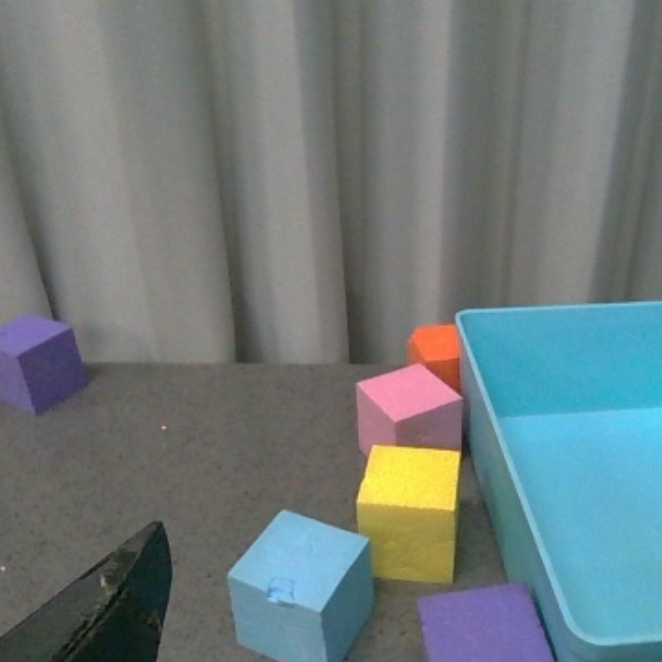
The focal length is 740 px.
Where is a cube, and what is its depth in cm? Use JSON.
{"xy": [300, 585], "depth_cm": 39.4}
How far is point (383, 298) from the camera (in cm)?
73.1
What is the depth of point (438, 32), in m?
0.584
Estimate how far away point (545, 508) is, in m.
0.527
